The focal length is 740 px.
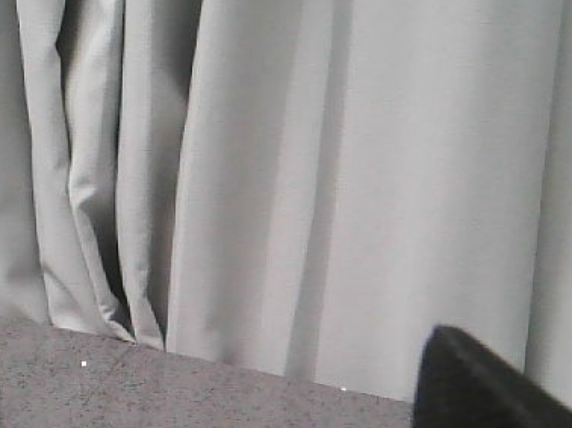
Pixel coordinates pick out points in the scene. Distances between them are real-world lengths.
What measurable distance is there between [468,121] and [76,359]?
0.369 metres

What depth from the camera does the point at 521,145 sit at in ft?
1.822

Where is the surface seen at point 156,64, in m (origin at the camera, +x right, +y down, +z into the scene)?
(-0.101, -0.117, 0.567)

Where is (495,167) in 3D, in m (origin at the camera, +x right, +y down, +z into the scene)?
(0.152, -0.035, 0.557)

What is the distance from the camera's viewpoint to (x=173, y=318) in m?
0.642

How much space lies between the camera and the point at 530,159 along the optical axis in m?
0.560

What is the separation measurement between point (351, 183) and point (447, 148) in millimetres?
90

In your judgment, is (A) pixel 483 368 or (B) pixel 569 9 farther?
(B) pixel 569 9

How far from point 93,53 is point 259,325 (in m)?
0.272

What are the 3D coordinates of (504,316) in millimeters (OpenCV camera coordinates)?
(165, 78, 589)

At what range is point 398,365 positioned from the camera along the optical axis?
2.041 ft

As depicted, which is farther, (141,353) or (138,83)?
(141,353)

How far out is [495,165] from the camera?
0.557m

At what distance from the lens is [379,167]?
1.992ft

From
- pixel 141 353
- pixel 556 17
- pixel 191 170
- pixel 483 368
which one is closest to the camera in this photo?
pixel 483 368

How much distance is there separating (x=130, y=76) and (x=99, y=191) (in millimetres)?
100

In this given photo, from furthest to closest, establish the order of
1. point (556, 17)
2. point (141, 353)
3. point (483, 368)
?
point (141, 353) → point (556, 17) → point (483, 368)

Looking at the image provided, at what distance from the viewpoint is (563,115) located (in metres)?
0.571

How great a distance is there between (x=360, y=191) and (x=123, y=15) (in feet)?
0.780

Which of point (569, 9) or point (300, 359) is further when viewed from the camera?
point (300, 359)

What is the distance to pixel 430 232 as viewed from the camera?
22.93 inches

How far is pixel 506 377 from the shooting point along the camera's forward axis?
100mm

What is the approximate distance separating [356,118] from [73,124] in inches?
9.09
